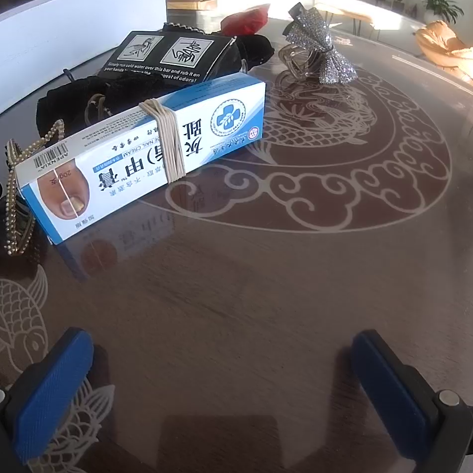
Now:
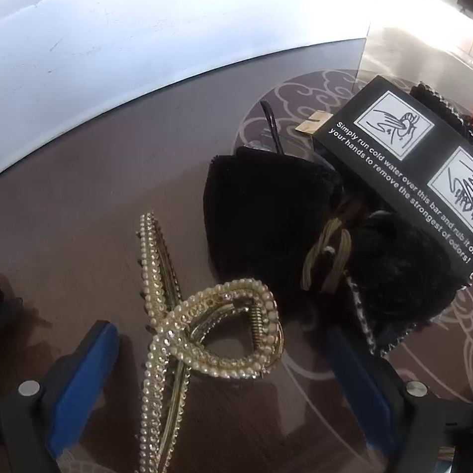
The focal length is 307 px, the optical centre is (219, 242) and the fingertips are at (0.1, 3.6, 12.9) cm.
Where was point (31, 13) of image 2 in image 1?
out of view
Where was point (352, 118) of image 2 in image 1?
[116, 57]
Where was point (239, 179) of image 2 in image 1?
[50, 102]
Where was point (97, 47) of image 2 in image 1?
out of view
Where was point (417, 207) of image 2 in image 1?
[154, 74]
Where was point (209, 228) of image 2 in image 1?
[38, 127]
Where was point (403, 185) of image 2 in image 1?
[145, 70]
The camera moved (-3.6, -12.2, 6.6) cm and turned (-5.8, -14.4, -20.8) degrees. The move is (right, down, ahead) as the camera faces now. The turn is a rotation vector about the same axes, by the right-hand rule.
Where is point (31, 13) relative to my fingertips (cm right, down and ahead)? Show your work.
Match in image 1: out of view, so can't triangulate
Depth ≈ 11.0 cm
Right of the camera ≈ -10.5 cm
Down from the camera ≈ -12.8 cm
Offset = (right, down, depth) - fingertips = (-10.5, -12.8, 11.0) - (0.1, 3.6, 12.9) = (-10.6, -16.4, -1.9) cm
Between the fingers? no
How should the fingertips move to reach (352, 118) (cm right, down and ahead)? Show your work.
Match in image 1: (116, 57)
Lens distortion: too large to triangulate
Depth ≈ 13.2 cm
Right of the camera ≈ 6.5 cm
Down from the camera ≈ -6.1 cm
Offset = (right, down, depth) - fingertips = (6.5, -6.1, 13.2) - (0.1, 3.6, 12.9) = (6.4, -9.7, 0.3) cm
Between the fingers? no
